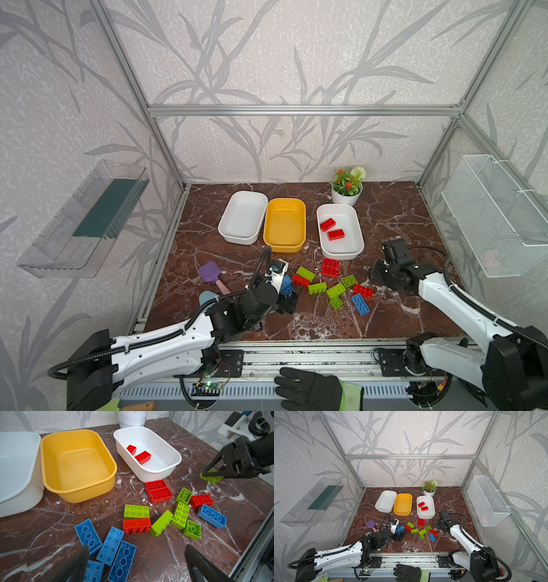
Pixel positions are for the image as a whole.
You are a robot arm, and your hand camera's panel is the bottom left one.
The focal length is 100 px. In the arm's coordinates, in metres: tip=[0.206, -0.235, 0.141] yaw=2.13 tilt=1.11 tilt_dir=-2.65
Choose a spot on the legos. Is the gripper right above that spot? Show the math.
Legos: at (136, 512)
Going straight down, the gripper lands at: (128, 561)
Gap right in the image: about 0.018 m
Gap up in the image: about 0.098 m
Image right, in the arm's axes = (cos(yaw), sin(yaw)) = (cos(2.13), sin(2.13)) = (-0.531, 0.848)
Image up, in the arm's axes = (-sin(yaw), cos(yaw)) = (-0.848, -0.531)
Move = gap right * image right + gap up * image up = 0.018 * (-0.531, 0.848) + 0.098 * (-0.848, -0.531) = (-0.093, -0.037) m
Target = tip + move = (0.206, -0.235) + (-0.093, -0.037) = (0.113, -0.272) m
Distance to move = sqrt((-0.093)^2 + (-0.037)^2) = 0.100 m
Lined up (within 0.02 m)? 0.100 >= 0.02, so no
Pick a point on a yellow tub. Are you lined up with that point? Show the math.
Yellow tub: at (79, 495)
Going straight down, the gripper lands at: (128, 561)
Gap right in the image: about -0.121 m
Gap up in the image: about 0.121 m
Image right, in the arm's axes = (cos(yaw), sin(yaw)) = (cos(2.13), sin(2.13)) = (-0.531, 0.848)
Image up, in the arm's axes = (-sin(yaw), cos(yaw)) = (-0.848, -0.531)
Move = gap right * image right + gap up * image up = -0.121 * (-0.531, 0.848) + 0.121 * (-0.848, -0.531) = (-0.038, -0.167) m
Target = tip + move = (0.206, -0.235) + (-0.038, -0.167) = (0.168, -0.402) m
Distance to move = sqrt((-0.038)^2 + (-0.167)^2) = 0.171 m
Lined up (within 0.02 m)? 0.171 >= 0.02, so no
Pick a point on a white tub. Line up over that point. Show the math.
White tub: at (155, 476)
Going straight down, the gripper lands at: (128, 561)
Gap right in the image: about 0.072 m
Gap up in the image: about 0.198 m
Image right, in the arm's axes = (cos(yaw), sin(yaw)) = (cos(2.13), sin(2.13)) = (-0.531, 0.848)
Image up, in the arm's axes = (-sin(yaw), cos(yaw)) = (-0.848, -0.531)
Move = gap right * image right + gap up * image up = 0.072 * (-0.531, 0.848) + 0.198 * (-0.848, -0.531) = (-0.206, -0.044) m
Target = tip + move = (0.206, -0.235) + (-0.206, -0.044) = (0.000, -0.279) m
Distance to move = sqrt((-0.206)^2 + (-0.044)^2) = 0.211 m
Already lined up (within 0.02 m)? 0.211 >= 0.02, so no
